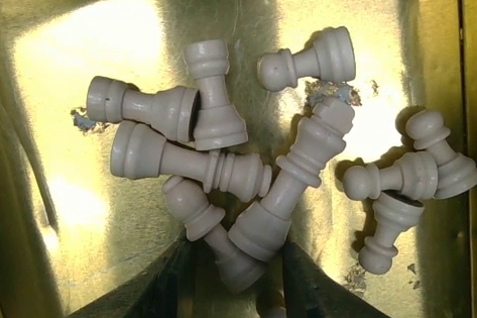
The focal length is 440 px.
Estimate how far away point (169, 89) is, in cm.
12.9
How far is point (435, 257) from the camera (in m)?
0.158
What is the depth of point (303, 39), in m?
0.138
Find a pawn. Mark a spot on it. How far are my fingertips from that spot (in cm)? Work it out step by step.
Where the fingertips would meet: pixel (236, 250), depth ≈ 14.9 cm
Pawn: pixel (326, 63), depth ≈ 12.7 cm
Ahead = object depth - fingertip depth = 12.7 - 14.9 = -2.2 cm
Right of the fingertips ≈ 2.7 cm
Down from the fingertips ≈ -5.7 cm
Straight-line distance = √(ahead² + right² + down²) = √((-2.2)² + 2.7² + (-5.7)²) = 6.7 cm
